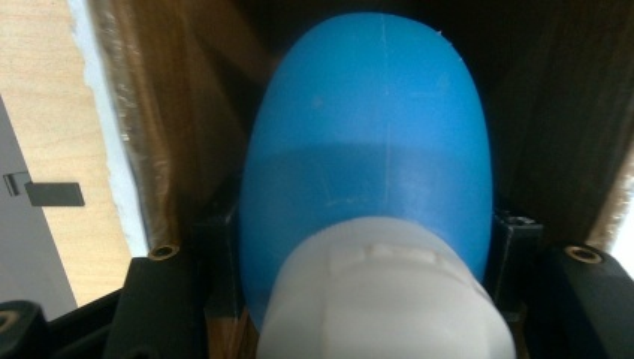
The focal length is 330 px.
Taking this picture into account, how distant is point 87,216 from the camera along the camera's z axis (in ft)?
0.93

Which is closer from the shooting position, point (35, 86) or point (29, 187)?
point (35, 86)

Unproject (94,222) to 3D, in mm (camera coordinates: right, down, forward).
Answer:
(-197, 37, 285)

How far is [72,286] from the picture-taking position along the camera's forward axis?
314 millimetres

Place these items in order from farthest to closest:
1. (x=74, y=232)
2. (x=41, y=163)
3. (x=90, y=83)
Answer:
1. (x=74, y=232)
2. (x=41, y=163)
3. (x=90, y=83)

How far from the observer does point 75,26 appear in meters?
0.22

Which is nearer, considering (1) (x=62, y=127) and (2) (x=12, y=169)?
(1) (x=62, y=127)

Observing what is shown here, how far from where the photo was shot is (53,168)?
267 mm

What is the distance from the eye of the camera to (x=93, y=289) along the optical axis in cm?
31.4

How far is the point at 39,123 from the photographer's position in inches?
9.99

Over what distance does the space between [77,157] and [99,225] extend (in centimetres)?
6.3

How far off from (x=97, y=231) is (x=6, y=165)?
106 mm

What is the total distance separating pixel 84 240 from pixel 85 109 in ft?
0.40

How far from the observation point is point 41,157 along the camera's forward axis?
26.4 cm

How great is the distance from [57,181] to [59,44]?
0.11 m

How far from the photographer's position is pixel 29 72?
240 mm

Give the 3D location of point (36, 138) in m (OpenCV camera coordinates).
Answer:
(-0.226, -0.033, 0.259)
